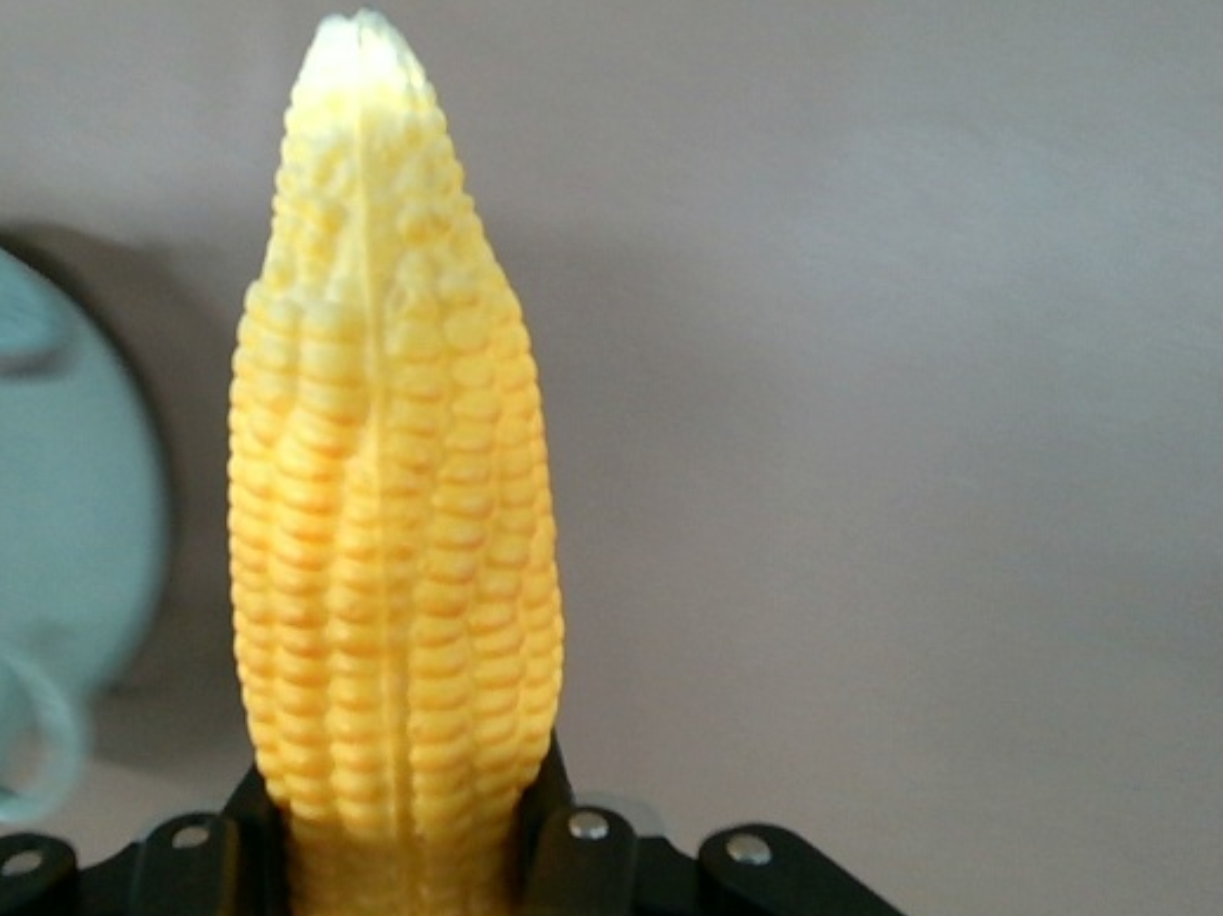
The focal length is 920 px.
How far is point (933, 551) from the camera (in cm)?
35.2
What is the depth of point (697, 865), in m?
0.113
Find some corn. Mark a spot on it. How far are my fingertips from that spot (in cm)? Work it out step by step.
Where the fingertips would meet: at (417, 749), depth ~ 16.4 cm
Corn: at (395, 596), depth ~ 11.2 cm
Ahead = object depth - fingertip depth = 11.2 - 16.4 = -5.2 cm
Right of the fingertips ~ 0.1 cm
Down from the fingertips ~ -3.8 cm
Straight-line distance = sqrt(ahead**2 + right**2 + down**2) = sqrt((-5.2)**2 + 0.1**2 + (-3.8)**2) = 6.4 cm
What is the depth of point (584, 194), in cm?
35.7
